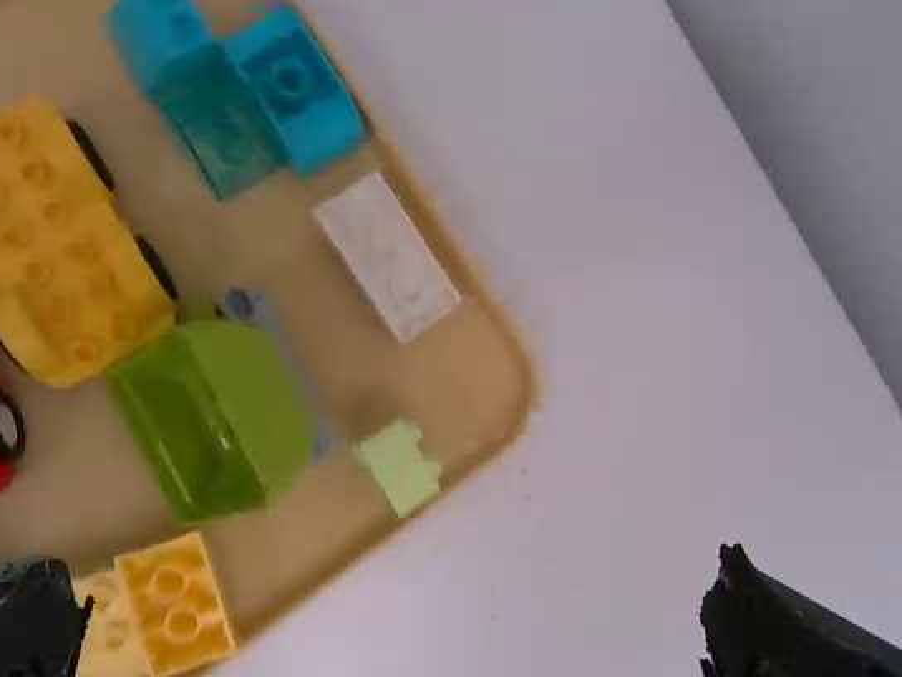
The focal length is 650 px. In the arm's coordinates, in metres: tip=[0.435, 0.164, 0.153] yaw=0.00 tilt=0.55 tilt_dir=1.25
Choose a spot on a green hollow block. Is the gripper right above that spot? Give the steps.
Green hollow block: pixel (213, 418)
Going straight down, the gripper lands at: (307, 474)
Offset right in the picture ≈ -0.035 m
Offset up in the picture ≈ 0.024 m
Picture right, in the arm's axes = (cos(yaw), sin(yaw)) = (cos(0.00), sin(0.00)) = (1.000, 0.000)
Picture up, in the arm's axes = (-sin(yaw), cos(yaw)) = (0.000, 1.000)
Move = offset right × picture right + offset up × picture up = -0.035 × (1.000, 0.000) + 0.024 × (0.000, 1.000) = (-0.035, 0.024) m
Goal = tip + move = (0.435, 0.164) + (-0.035, 0.024) = (0.400, 0.188) m
Distance to move = √((-0.035)² + 0.024²) = 0.042 m
Lined up (within 0.02 m)? 0.042 ≥ 0.02, so no
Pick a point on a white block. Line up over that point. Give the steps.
White block: pixel (388, 256)
Going straight down, the gripper lands at: (307, 474)
Offset right in the picture ≈ 0.032 m
Offset up in the picture ≈ 0.089 m
Picture right, in the arm's axes = (cos(yaw), sin(yaw)) = (cos(0.00), sin(0.00)) = (1.000, 0.000)
Picture up, in the arm's axes = (-sin(yaw), cos(yaw)) = (0.000, 1.000)
Move = offset right × picture right + offset up × picture up = 0.032 × (1.000, 0.000) + 0.089 × (0.000, 1.000) = (0.032, 0.089) m
Goal = tip + move = (0.435, 0.164) + (0.032, 0.089) = (0.467, 0.253) m
Distance to move = √(0.032² + 0.089²) = 0.095 m
Lined up before the move (within 0.02 m)? 0.095 ≥ 0.02, so no
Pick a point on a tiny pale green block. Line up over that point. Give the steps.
Tiny pale green block: pixel (402, 467)
Going straight down, the gripper lands at: (307, 474)
Offset right in the picture ≈ 0.034 m
Offset up in the picture ≈ 0.004 m
Picture right, in the arm's axes = (cos(yaw), sin(yaw)) = (cos(0.00), sin(0.00)) = (1.000, 0.000)
Picture up, in the arm's axes = (-sin(yaw), cos(yaw)) = (0.000, 1.000)
Move = offset right × picture right + offset up × picture up = 0.034 × (1.000, 0.000) + 0.004 × (0.000, 1.000) = (0.034, 0.004) m
Goal = tip + move = (0.435, 0.164) + (0.034, 0.004) = (0.469, 0.168) m
Distance to move = √(0.034² + 0.004²) = 0.034 m
Lined up before the move (within 0.02 m)? 0.034 ≥ 0.02, so no
